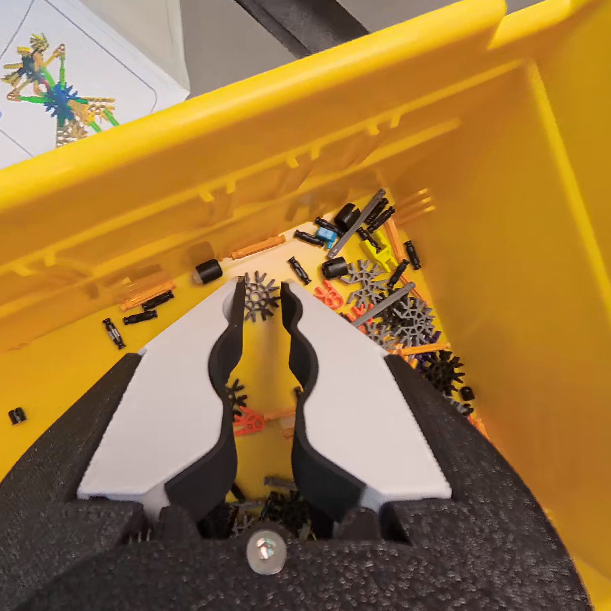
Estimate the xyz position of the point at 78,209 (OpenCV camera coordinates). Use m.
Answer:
(-0.046, -0.019, 0.068)

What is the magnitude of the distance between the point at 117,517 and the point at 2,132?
0.165 metres

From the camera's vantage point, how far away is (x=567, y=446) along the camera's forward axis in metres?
0.149

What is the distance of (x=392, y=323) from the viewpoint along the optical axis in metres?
0.176

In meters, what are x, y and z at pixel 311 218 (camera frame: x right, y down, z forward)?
(0.001, -0.038, 0.164)

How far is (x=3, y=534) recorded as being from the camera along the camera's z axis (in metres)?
0.050

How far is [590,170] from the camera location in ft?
0.348

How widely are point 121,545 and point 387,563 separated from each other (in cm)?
3.8

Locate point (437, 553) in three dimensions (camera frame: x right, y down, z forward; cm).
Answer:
(2.0, 3.8, 5.6)

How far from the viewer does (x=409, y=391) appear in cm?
8.7

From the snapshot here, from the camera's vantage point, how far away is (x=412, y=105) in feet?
0.324

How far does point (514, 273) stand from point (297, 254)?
0.085 m

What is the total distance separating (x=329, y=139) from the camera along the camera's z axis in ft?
0.307

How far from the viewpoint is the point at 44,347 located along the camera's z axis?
0.141 meters

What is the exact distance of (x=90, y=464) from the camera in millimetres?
62
